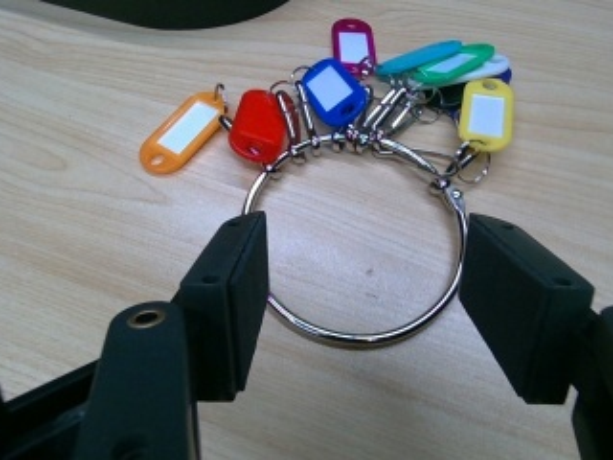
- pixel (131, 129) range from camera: 19.1 cm.
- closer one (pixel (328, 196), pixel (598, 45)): Pixel (328, 196).
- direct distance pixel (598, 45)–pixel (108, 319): 27.1 cm.
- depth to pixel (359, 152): 17.7 cm.
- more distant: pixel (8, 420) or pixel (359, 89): Pixel (359, 89).
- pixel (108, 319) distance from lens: 14.6 cm.
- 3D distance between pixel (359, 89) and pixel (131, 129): 10.3 cm.
